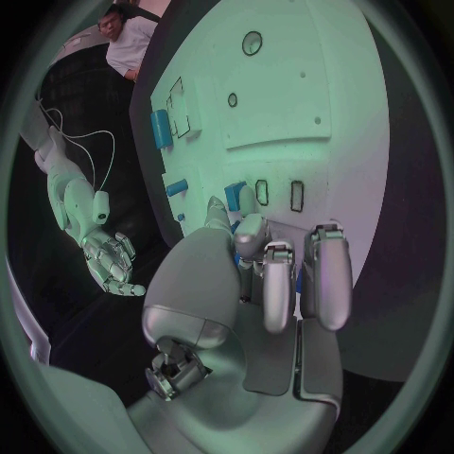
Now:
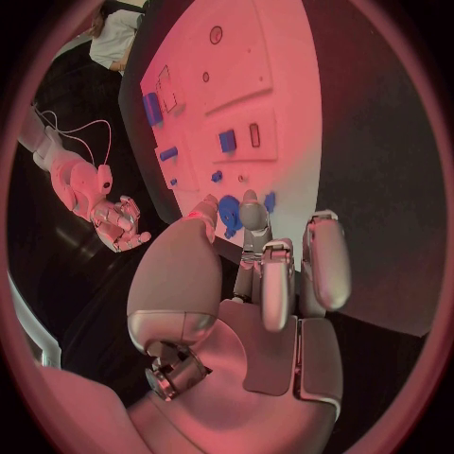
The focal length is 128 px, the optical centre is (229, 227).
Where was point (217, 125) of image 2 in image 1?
[242, 168]
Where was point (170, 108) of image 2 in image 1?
[182, 133]
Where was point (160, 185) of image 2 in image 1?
[166, 214]
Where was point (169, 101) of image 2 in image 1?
[181, 124]
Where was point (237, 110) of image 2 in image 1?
[275, 155]
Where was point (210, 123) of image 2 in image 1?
[233, 163]
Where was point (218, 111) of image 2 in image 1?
[247, 149]
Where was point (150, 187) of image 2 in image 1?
[156, 210]
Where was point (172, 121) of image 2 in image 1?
[183, 148]
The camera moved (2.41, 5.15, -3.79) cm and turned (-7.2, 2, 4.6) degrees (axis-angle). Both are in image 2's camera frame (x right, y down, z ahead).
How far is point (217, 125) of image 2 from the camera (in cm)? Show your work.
Match in image 1: (242, 168)
Lens distortion: too large to triangulate
Estimated depth ≈ 16.7 cm
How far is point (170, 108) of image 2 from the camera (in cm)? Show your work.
Match in image 1: (182, 133)
Lens distortion: too large to triangulate
Estimated depth ≈ 17.9 cm
